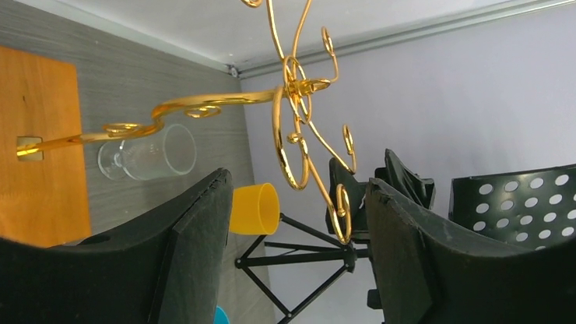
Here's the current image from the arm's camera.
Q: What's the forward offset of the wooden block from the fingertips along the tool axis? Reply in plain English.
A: 8.7 cm.
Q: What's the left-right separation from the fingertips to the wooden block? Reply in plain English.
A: That's 27.9 cm to the left.
